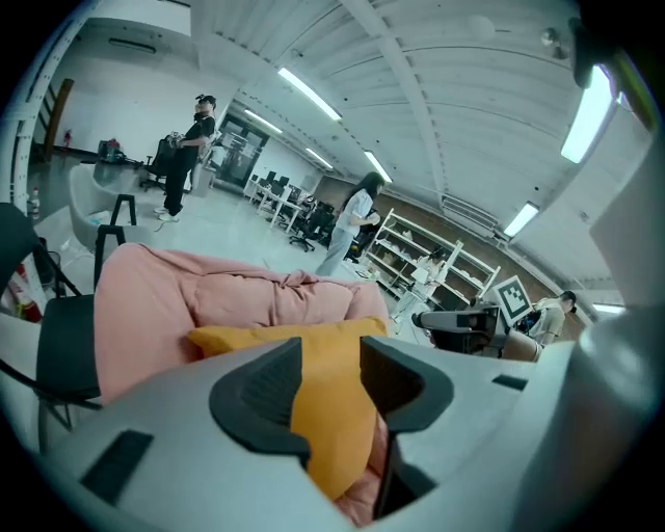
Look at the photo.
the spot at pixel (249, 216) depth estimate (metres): 3.542
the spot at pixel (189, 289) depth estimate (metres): 0.175
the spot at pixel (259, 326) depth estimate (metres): 0.234
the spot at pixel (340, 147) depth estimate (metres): 3.894
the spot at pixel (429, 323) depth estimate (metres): 0.216
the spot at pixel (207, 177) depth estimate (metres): 2.847
